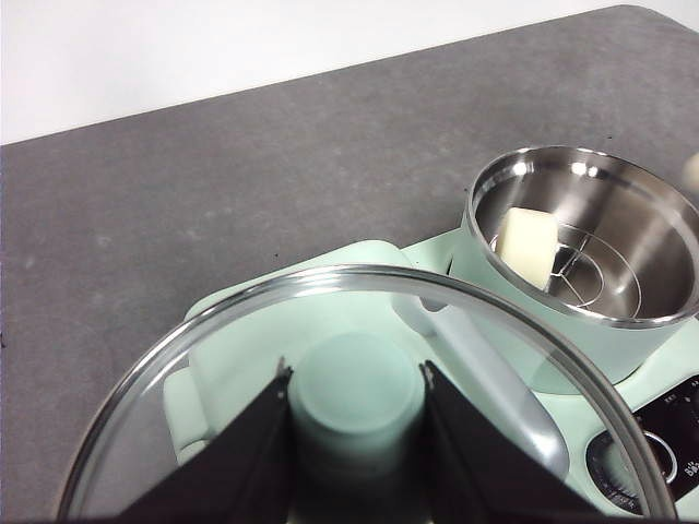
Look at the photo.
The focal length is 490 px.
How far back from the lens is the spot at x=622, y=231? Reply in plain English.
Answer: The spot at x=622, y=231 is at a depth of 376 millimeters.
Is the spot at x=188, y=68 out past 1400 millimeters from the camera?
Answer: no
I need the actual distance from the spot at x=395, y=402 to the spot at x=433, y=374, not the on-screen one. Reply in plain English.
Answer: The vector from the spot at x=395, y=402 to the spot at x=433, y=374 has a length of 14 millimeters.
